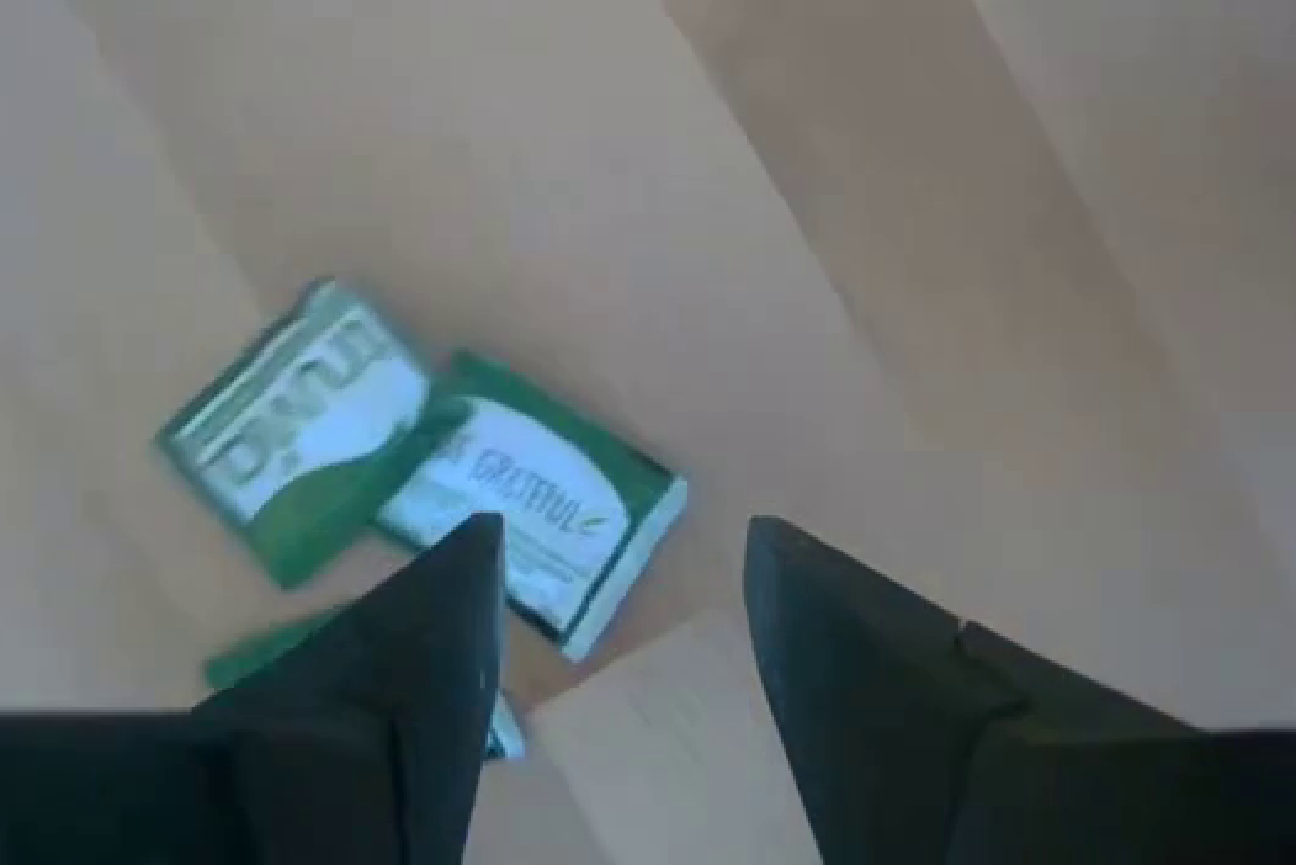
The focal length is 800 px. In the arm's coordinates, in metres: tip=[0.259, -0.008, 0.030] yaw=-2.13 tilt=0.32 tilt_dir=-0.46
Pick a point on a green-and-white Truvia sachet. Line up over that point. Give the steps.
Green-and-white Truvia sachet: at (535, 467)
Going straight down, the gripper lands at: (613, 510)
Offset right in the image ≈ -0.015 m
Offset up in the image ≈ 0.008 m
Image right, in the arm's axes = (cos(yaw), sin(yaw)) = (cos(-2.13), sin(-2.13)) = (-0.531, -0.848)
Image up, in the arm's axes = (-sin(yaw), cos(yaw)) = (0.848, -0.531)
Move = offset right × image right + offset up × image up = -0.015 × (-0.531, -0.848) + 0.008 × (0.848, -0.531) = (0.015, 0.008) m
Goal = tip + move = (0.259, -0.008) + (0.015, 0.008) = (0.274, 0.000) m
Distance to move = √(0.015² + 0.008²) = 0.017 m
Lined up already (within 0.02 m)? 0.017 < 0.02, so yes
